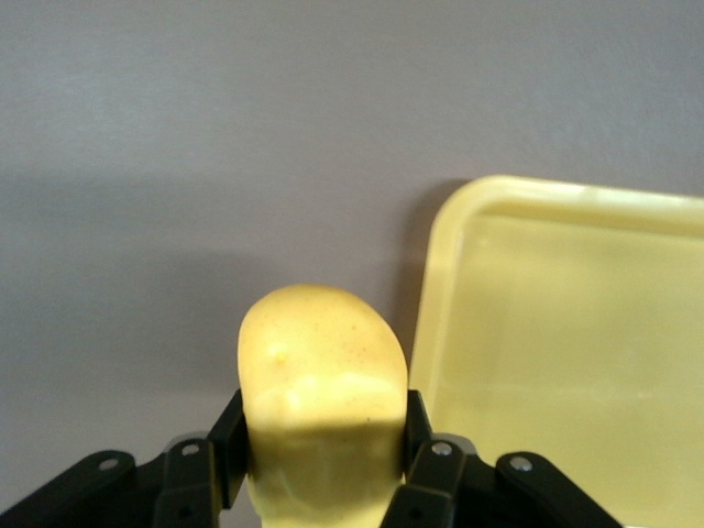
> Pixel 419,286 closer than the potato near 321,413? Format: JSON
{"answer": false}
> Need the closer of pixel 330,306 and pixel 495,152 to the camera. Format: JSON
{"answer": "pixel 330,306"}
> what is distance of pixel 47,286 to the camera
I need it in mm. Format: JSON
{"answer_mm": 278}
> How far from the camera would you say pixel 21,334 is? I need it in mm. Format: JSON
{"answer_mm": 287}
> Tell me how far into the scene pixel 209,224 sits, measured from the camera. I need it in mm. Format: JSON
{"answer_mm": 266}
